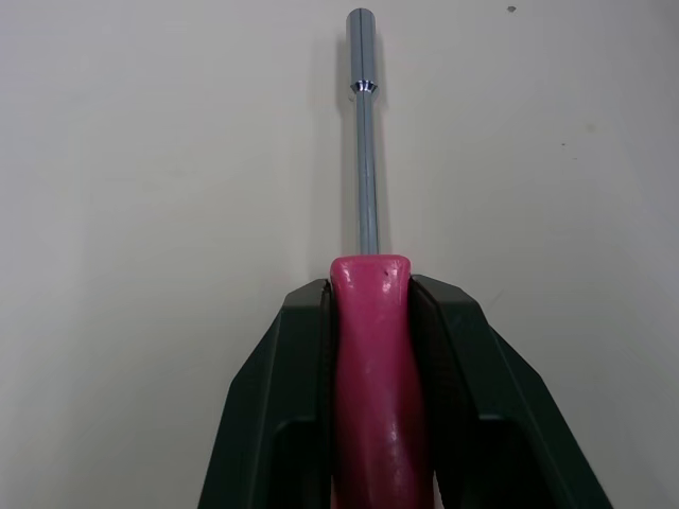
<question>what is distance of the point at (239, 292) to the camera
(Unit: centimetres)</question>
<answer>About 10.9 cm.</answer>
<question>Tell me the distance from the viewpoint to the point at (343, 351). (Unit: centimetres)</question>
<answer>About 8.1 cm.</answer>
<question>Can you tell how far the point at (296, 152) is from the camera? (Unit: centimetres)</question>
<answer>About 12.7 cm.</answer>
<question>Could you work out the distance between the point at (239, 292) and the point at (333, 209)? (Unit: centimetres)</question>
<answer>About 3.5 cm.</answer>
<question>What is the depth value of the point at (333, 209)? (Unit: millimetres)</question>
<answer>About 118 mm.</answer>
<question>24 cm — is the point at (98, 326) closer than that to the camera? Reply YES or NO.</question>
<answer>YES.</answer>
